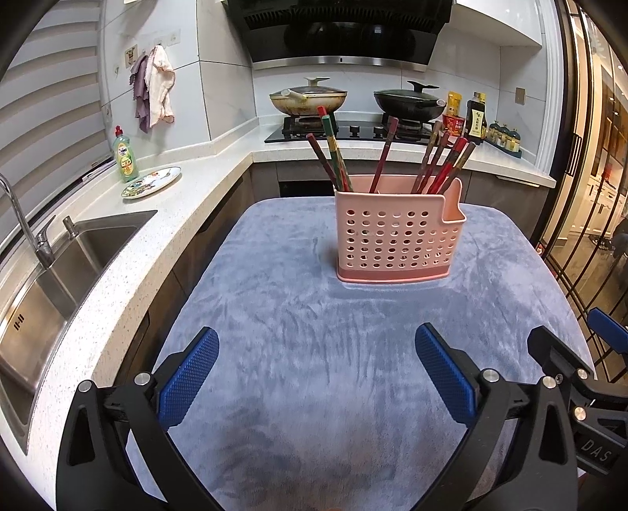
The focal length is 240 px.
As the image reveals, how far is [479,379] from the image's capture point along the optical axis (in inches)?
2.48

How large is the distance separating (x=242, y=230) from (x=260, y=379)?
325mm

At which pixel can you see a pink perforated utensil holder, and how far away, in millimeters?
(397, 236), 302 millimeters

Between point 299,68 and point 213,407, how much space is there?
4.501ft

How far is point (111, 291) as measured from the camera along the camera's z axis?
0.865ft

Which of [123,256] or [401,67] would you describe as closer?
[123,256]

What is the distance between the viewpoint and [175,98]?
602 mm

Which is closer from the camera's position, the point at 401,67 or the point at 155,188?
the point at 155,188

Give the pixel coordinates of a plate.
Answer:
[151,183]

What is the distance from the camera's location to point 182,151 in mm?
724

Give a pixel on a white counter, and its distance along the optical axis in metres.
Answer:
(130, 252), 0.337 metres

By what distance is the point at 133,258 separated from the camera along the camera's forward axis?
0.32 meters

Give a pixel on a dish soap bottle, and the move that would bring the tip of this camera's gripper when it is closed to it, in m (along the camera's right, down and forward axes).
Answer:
[125,155], offset (-0.692, -0.395, 0.491)

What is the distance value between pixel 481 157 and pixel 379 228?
79.2cm

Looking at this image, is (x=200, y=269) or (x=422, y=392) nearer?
(x=422, y=392)

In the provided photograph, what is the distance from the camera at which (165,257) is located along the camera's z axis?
1.123 ft

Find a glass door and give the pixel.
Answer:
(589,197)

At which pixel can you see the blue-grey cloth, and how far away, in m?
(314, 334), 0.295 m

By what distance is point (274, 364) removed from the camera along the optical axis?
0.869 ft

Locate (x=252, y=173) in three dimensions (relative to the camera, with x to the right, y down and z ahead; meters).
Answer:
(-0.216, -0.283, 0.791)

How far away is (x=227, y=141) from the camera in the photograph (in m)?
0.81

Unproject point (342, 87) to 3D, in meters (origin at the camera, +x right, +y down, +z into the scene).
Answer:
(0.142, -0.878, 1.041)

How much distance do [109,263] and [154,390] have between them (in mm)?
399
